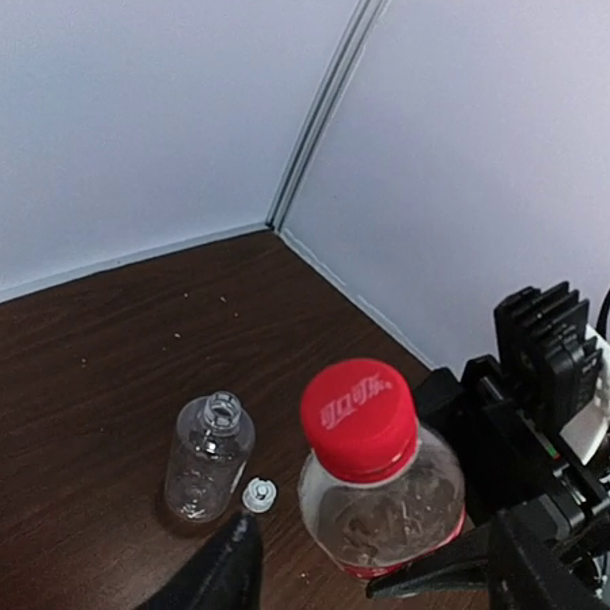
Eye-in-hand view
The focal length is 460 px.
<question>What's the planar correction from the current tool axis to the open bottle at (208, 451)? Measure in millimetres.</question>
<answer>Move 131mm to the left and 161mm down.</answer>
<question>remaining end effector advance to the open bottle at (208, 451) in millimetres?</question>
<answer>About 188mm, forward only.</answer>
